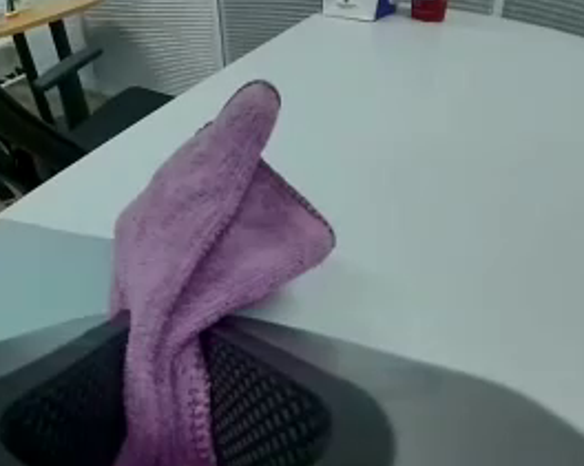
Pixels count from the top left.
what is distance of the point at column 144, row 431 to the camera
Estimated at 9.3 cm.
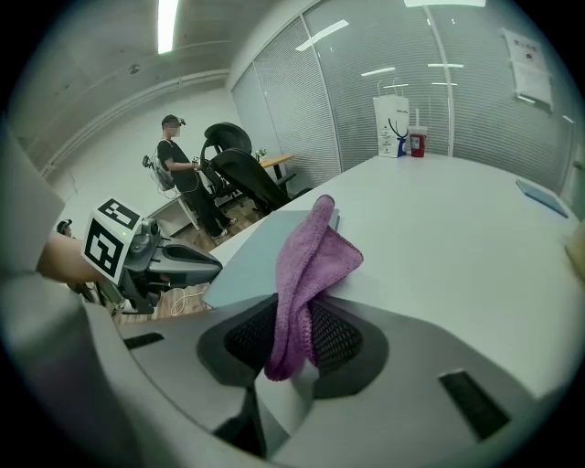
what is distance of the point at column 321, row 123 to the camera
Estimated at 136.6 cm.
